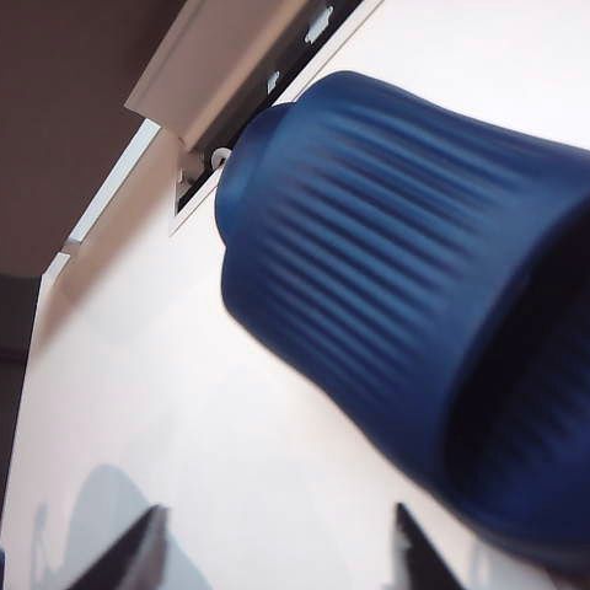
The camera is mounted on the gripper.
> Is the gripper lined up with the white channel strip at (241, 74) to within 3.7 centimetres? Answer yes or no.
No.
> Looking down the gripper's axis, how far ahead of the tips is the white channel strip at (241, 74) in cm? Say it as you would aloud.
Forty-one centimetres.
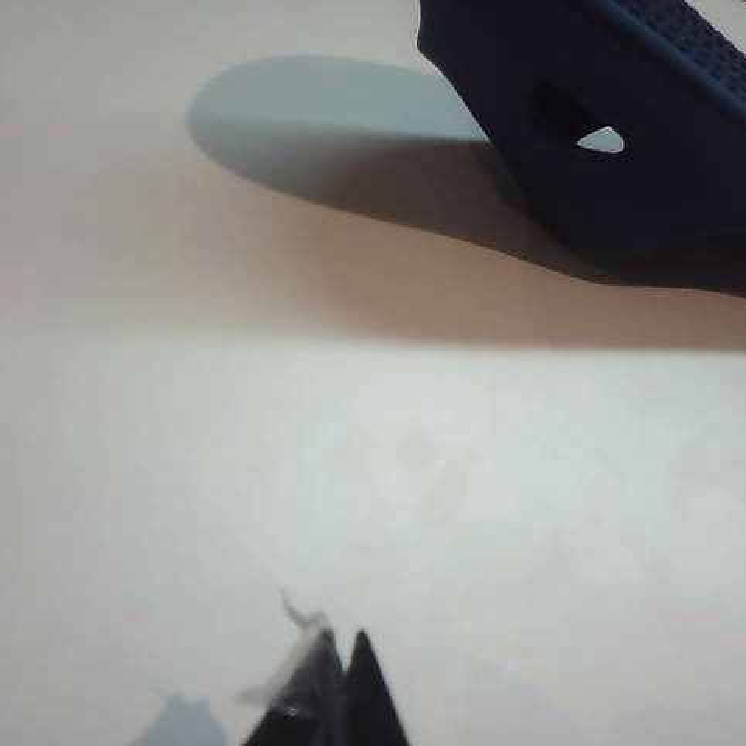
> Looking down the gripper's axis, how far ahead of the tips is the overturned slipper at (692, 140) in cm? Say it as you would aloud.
Sixteen centimetres.
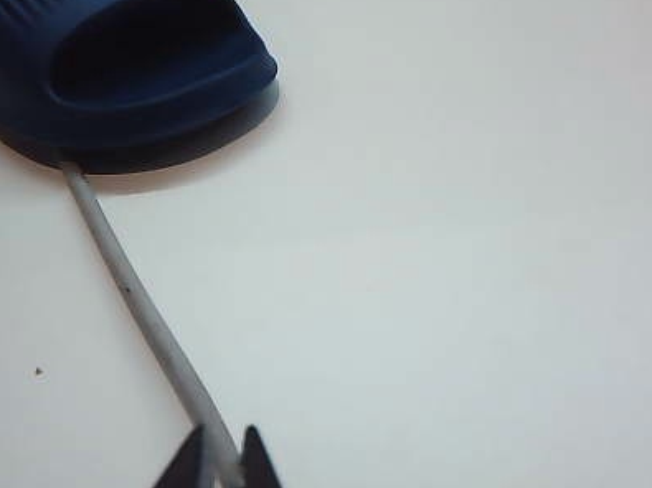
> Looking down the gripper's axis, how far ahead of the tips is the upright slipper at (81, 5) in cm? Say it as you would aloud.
Twenty-three centimetres.
